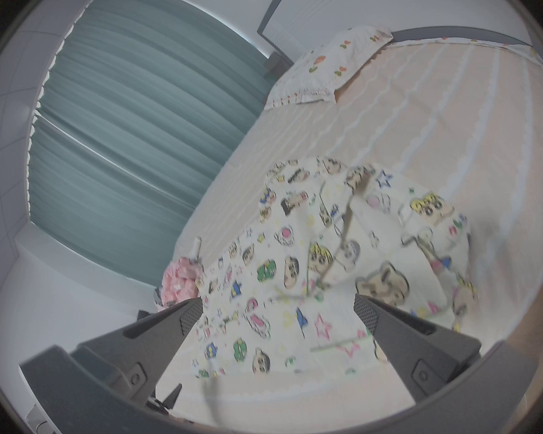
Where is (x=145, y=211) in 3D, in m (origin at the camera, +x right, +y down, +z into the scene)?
(-1.409, -0.062, 1.524)

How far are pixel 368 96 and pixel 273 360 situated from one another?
559mm

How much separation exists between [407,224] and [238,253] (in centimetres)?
37.2

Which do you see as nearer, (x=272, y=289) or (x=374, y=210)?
(x=374, y=210)

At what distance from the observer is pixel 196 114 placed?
48.46 inches

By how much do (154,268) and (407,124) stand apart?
2777 millimetres

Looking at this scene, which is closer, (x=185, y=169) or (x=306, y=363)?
(x=306, y=363)

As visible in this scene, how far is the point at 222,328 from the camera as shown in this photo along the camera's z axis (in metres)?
0.311

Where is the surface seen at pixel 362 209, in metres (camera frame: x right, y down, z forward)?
(0.117, -0.010, 0.192)

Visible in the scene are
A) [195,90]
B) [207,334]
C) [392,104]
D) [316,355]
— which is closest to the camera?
[316,355]

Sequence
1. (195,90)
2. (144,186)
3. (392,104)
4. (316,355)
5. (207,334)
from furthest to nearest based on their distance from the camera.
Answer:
(144,186) → (195,90) → (207,334) → (392,104) → (316,355)

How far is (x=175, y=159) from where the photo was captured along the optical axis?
1370 mm

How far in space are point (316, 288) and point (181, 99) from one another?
168.7 centimetres

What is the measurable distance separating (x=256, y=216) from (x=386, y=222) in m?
0.321

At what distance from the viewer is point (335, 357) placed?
137 mm

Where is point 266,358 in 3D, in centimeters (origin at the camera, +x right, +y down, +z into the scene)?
(-0.9, 22.1, 20.0)

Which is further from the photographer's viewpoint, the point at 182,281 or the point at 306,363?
the point at 182,281

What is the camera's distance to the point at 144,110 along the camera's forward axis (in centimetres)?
104.4

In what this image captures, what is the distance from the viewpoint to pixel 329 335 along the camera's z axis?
0.149 metres

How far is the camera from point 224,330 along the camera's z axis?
302 mm

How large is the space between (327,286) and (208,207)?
967mm

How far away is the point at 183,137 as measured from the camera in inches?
51.06

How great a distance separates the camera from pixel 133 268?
1.839 m
